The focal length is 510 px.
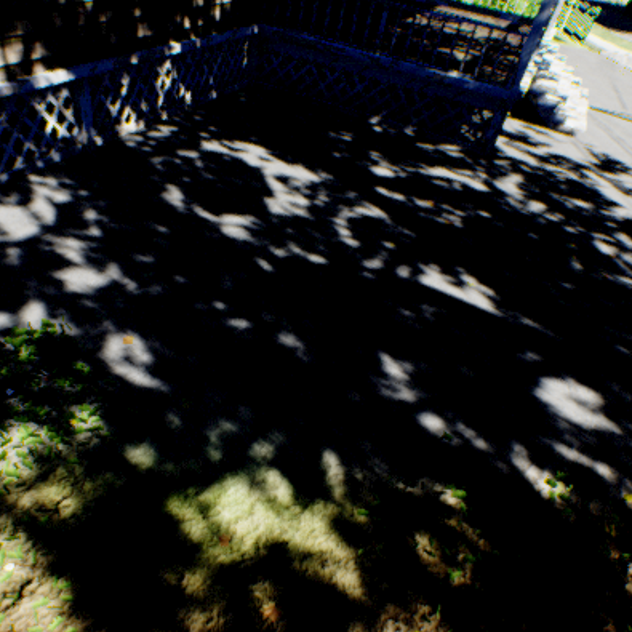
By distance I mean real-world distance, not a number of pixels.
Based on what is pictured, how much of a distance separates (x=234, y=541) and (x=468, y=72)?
33.7 ft

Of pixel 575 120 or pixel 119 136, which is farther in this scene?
pixel 575 120

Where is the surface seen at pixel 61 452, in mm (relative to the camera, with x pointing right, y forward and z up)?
(-1790, 3353, -955)

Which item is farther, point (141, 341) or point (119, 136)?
point (119, 136)

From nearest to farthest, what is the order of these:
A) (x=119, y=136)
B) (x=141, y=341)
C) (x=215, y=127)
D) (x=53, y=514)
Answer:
(x=53, y=514) → (x=141, y=341) → (x=119, y=136) → (x=215, y=127)

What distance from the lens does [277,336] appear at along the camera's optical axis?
4.88 meters

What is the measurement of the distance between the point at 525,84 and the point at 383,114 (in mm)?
2562

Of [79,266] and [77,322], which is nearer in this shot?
[77,322]

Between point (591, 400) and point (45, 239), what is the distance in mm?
5769

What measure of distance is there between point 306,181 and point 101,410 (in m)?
5.15

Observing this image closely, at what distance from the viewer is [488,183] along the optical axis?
9.19 metres

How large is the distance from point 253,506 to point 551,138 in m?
11.4

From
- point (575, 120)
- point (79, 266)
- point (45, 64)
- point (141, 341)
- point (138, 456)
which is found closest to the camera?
point (138, 456)

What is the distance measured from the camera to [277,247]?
623cm

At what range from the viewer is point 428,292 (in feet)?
19.9

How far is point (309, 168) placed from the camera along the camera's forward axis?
27.3 feet

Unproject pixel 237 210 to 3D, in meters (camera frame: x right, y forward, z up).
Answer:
(-1.05, 6.79, 1.32)

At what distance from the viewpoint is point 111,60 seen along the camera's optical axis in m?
7.15

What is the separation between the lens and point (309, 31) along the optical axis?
37.4 feet

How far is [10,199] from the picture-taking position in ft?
19.6

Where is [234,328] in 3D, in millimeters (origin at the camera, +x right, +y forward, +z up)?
(-796, 4851, -143)

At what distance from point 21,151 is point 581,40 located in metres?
23.6

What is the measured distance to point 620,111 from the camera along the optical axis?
50.2ft
